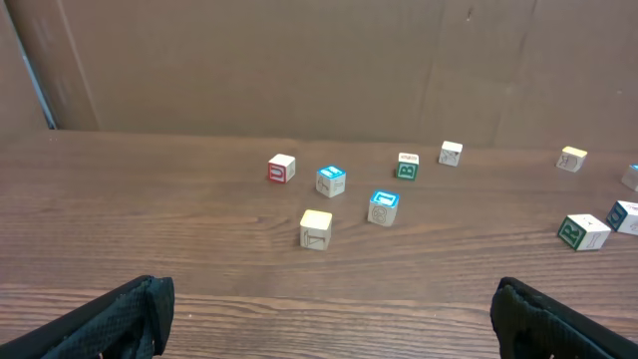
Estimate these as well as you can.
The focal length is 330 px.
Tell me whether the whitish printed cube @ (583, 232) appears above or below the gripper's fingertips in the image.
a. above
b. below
a
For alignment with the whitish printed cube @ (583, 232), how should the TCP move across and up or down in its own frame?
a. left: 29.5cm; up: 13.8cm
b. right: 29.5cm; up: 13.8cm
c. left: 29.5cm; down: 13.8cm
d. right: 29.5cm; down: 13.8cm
d
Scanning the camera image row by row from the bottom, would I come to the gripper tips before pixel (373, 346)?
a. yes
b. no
b
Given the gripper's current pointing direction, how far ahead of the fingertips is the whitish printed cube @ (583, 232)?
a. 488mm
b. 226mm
b
